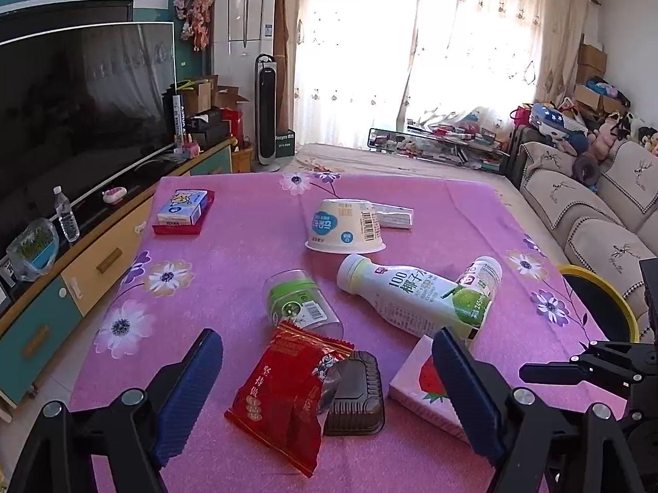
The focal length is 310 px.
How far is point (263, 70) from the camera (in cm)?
199.7
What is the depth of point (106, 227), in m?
1.08
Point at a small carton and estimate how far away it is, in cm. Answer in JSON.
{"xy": [182, 211], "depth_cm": 38.7}
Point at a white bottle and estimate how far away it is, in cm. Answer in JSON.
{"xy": [416, 300], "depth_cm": 25.3}
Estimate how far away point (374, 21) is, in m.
2.13
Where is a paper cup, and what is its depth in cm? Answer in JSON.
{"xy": [344, 225], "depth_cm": 32.3}
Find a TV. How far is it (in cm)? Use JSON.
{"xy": [101, 120], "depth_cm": 117.6}
